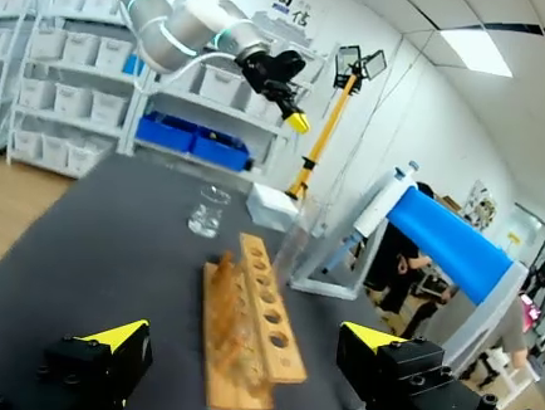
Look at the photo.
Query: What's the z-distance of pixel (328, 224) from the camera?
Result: That's 3.05 metres.
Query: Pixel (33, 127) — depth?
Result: 1.56 metres or so.
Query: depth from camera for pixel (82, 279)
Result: Its depth is about 0.27 metres.
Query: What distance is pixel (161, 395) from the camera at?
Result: That's 0.19 metres.
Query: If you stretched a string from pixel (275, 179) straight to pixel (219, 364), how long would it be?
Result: About 2.44 metres.
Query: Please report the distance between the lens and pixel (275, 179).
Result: It's roughly 2.64 metres from the lens.
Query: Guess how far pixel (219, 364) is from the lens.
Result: Somewhere near 0.24 metres.
